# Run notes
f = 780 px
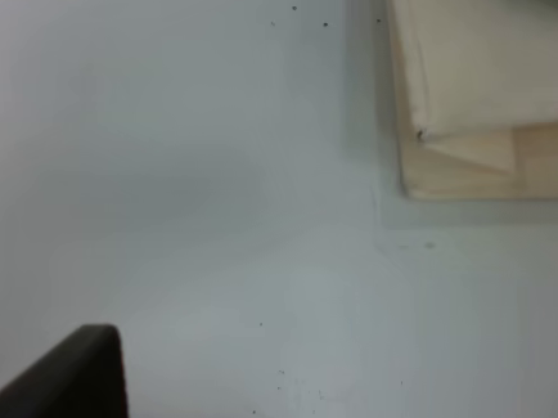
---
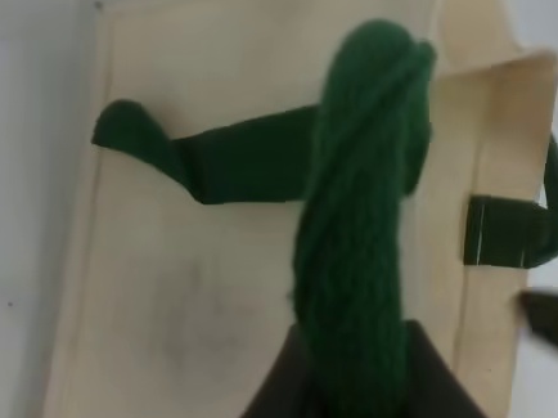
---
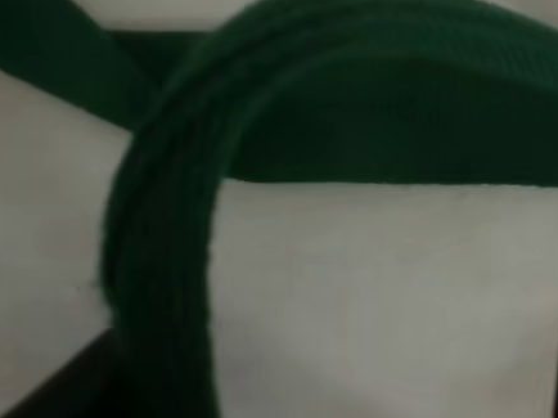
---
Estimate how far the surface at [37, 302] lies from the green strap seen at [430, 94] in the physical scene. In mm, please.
147 millimeters

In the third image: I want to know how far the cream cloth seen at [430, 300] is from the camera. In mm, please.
294 millimeters

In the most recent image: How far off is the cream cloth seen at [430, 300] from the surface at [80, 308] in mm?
125 millimeters

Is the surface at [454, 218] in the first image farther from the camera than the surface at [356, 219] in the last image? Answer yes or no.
yes

